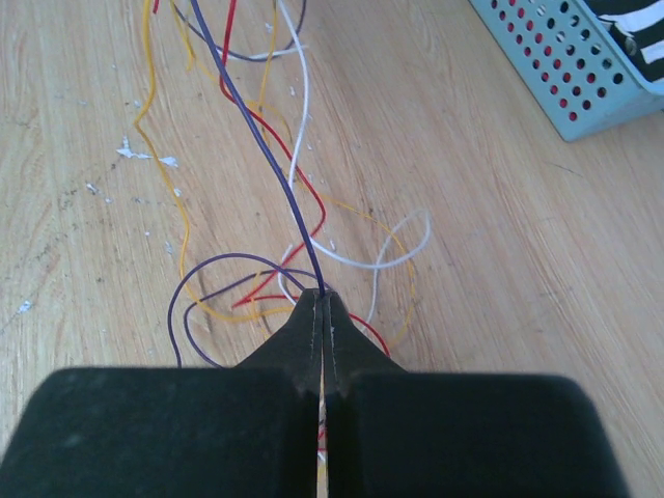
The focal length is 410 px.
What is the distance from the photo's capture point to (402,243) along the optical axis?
0.296m

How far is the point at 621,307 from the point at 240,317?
0.975ft

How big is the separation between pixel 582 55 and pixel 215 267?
332mm

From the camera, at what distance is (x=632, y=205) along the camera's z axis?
1.201ft

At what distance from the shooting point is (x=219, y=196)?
0.276m

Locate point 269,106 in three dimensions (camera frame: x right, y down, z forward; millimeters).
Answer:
(-50, -111, 311)

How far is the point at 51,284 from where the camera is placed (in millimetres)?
232

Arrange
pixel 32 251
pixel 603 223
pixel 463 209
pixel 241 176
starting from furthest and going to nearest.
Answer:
1. pixel 603 223
2. pixel 463 209
3. pixel 241 176
4. pixel 32 251

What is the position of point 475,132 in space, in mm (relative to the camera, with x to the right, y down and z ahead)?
(123, -103, 352)

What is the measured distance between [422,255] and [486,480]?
273mm

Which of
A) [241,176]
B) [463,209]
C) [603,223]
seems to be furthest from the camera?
[603,223]

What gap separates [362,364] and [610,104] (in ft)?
1.155

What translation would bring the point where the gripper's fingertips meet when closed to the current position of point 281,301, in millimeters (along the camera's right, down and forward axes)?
(-28, 14, 112)

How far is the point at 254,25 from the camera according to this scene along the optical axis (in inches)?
13.23

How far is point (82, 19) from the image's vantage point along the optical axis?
0.300 meters

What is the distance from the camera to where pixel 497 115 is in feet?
1.199

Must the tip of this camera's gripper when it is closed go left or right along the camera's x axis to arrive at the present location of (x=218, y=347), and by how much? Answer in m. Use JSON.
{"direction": "left", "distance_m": 0.063}

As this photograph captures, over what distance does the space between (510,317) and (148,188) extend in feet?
0.878

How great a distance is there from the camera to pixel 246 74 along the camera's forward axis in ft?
1.039

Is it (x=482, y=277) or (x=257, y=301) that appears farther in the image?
(x=482, y=277)

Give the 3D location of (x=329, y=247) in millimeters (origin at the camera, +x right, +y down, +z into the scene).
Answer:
(-3, -3, 282)

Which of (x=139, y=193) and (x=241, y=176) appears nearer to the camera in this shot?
(x=139, y=193)

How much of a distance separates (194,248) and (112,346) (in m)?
0.073

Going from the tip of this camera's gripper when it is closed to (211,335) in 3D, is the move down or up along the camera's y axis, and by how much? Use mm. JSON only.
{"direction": "down", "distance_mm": 33}

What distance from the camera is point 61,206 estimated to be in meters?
0.249

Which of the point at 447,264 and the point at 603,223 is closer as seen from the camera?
the point at 447,264

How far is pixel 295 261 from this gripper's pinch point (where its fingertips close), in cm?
12.5
